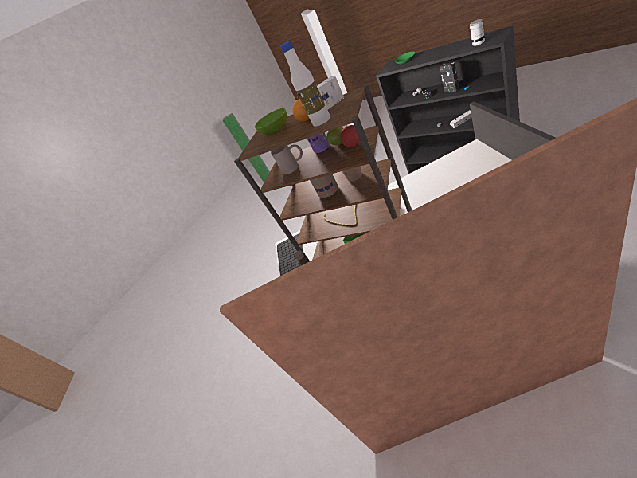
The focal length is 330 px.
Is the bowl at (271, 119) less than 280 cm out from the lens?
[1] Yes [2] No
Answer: 1
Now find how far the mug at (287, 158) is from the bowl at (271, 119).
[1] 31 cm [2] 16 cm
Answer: 2
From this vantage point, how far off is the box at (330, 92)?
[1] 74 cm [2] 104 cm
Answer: 2
